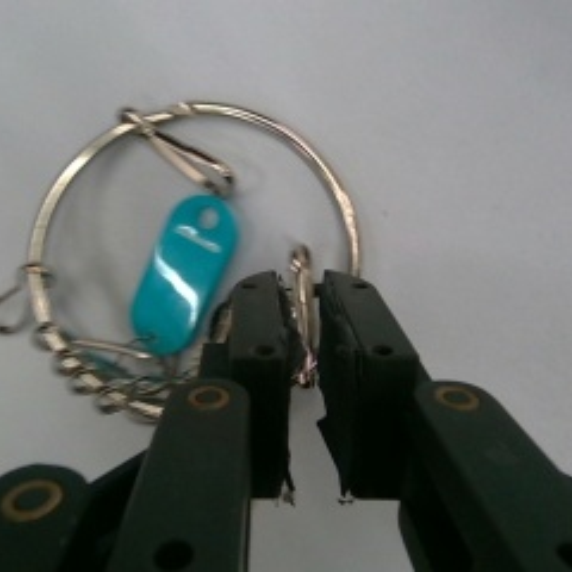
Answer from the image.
The direct distance between the thin metal clasp located at (303, 287) and the turquoise oval plastic tag located at (184, 277) works out to 3cm.
The object referred to as the turquoise oval plastic tag is roughly 5cm long.
In camera coordinates, the turquoise oval plastic tag has a depth of 15cm.
The true width of the turquoise oval plastic tag is 2cm.
